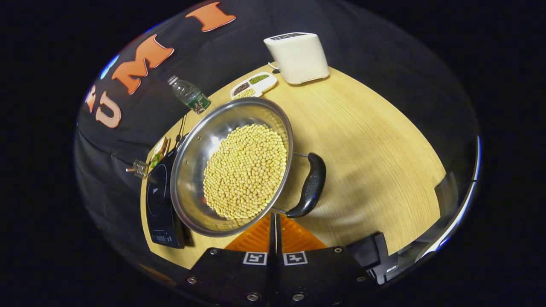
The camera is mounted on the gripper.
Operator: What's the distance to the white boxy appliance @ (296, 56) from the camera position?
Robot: It's about 0.228 metres away.
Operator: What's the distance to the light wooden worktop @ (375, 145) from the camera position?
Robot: It's about 0.176 metres away.
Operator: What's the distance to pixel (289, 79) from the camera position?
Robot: It's about 0.297 metres away.
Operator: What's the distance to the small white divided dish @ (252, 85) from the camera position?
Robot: It's about 0.397 metres away.
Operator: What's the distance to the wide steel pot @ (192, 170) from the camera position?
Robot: It's about 0.265 metres away.
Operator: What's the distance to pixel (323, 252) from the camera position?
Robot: It's about 0.060 metres away.
